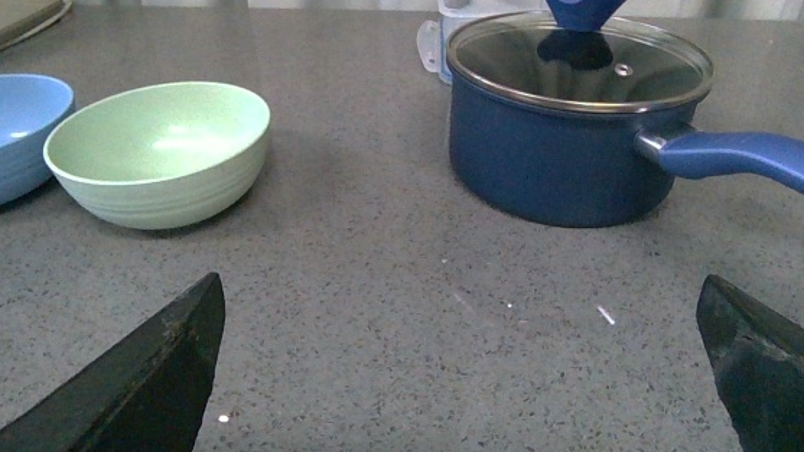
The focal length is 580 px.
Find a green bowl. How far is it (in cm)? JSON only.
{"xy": [163, 156], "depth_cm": 42.2}
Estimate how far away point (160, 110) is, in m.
0.422
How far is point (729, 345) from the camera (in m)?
0.091
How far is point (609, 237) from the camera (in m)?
0.359
